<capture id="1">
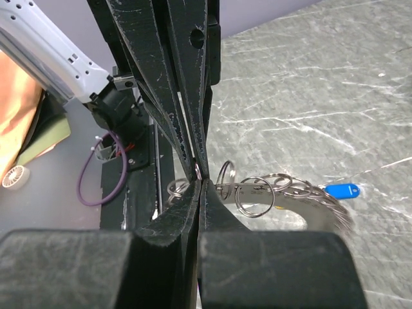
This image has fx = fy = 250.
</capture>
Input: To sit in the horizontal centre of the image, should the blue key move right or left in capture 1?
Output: Left
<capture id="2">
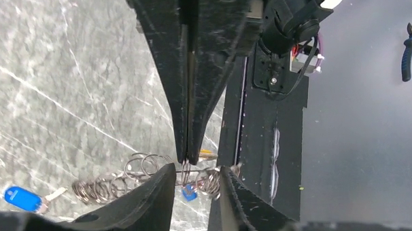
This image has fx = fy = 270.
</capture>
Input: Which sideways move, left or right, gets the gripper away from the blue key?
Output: Right
